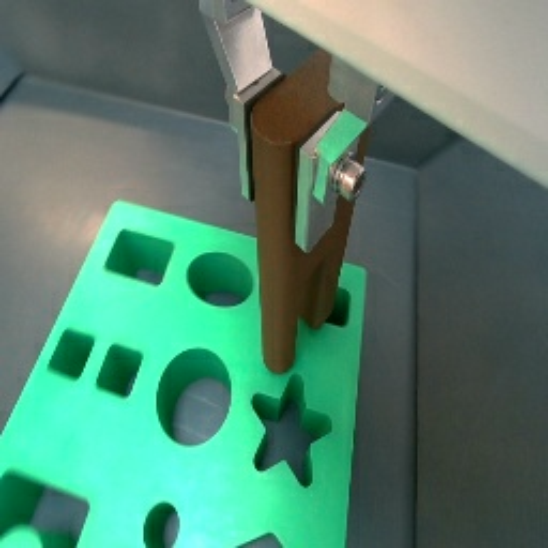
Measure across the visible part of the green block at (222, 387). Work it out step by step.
Physical size ≈ 23.2 cm
Edges: (32, 372), (354, 398)
Size in pixels = √((354 − 32)² + (398 − 372)²) = 323 px
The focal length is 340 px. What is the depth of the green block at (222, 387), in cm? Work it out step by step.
Distance from the camera = focal length × physical size ÷ size in pixels = 340 × 23.2 ÷ 323 = 24.4 cm
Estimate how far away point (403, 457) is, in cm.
26.9
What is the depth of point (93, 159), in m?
0.397
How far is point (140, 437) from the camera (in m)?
0.223
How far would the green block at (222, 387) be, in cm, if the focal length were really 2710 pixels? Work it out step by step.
Distance from the camera = focal length × physical size ÷ size in pixels = 2710 × 23.2 ÷ 323 = 194.7 cm
